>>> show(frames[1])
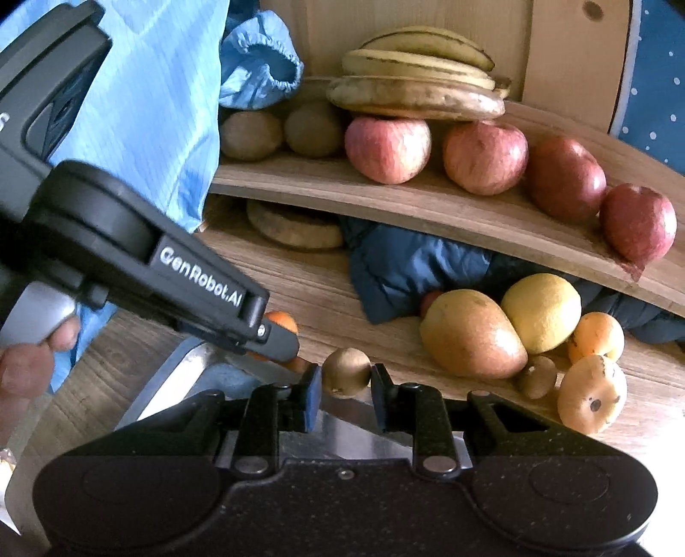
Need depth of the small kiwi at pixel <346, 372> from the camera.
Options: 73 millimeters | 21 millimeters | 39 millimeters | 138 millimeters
138 millimeters

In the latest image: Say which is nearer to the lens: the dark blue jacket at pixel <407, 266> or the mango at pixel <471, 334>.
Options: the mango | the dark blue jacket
the mango

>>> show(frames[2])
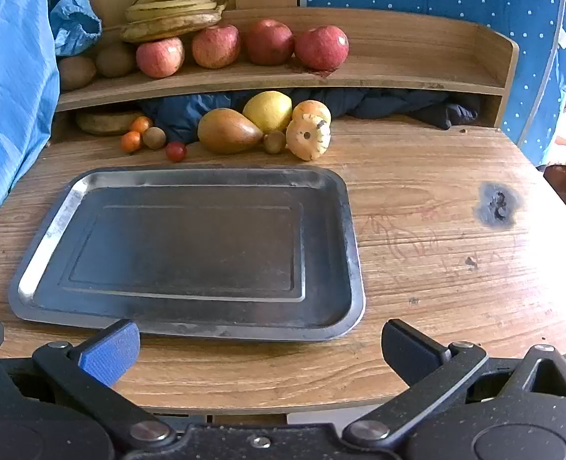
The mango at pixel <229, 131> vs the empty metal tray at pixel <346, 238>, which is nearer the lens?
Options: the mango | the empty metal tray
the empty metal tray

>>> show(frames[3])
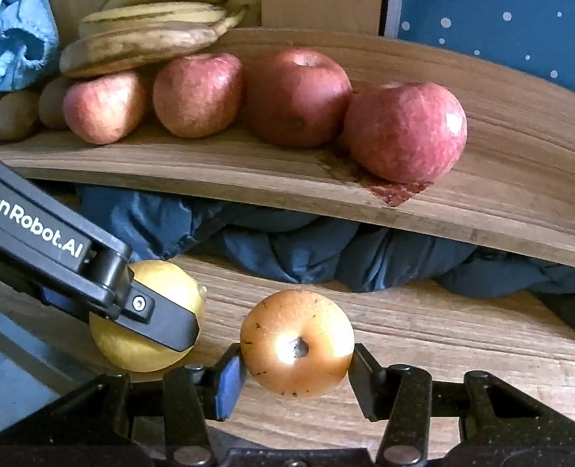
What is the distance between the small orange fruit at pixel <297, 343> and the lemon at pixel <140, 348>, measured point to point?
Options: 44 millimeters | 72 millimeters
72 millimeters

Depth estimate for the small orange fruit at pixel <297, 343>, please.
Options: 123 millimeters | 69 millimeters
123 millimeters

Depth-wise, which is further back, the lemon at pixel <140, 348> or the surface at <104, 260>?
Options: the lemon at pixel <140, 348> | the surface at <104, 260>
the lemon at pixel <140, 348>

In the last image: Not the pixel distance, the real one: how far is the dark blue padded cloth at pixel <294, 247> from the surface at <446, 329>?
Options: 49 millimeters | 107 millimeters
107 millimeters

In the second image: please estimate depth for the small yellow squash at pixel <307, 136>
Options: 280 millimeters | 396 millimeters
396 millimeters

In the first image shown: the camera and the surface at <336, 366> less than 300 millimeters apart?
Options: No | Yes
Yes

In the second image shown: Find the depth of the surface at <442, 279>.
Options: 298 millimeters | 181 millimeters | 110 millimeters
298 millimeters

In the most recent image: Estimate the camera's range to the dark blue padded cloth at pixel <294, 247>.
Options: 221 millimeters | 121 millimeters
221 millimeters

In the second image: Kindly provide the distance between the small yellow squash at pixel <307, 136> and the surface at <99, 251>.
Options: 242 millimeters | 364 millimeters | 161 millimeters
242 millimeters

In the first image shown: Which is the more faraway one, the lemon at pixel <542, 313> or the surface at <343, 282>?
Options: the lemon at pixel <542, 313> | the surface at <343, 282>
the surface at <343, 282>

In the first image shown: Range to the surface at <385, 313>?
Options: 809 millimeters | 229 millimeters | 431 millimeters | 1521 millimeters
229 millimeters

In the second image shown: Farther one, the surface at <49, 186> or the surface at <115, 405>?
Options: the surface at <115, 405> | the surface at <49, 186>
the surface at <49, 186>

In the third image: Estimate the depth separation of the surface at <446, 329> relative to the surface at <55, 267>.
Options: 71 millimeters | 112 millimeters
112 millimeters

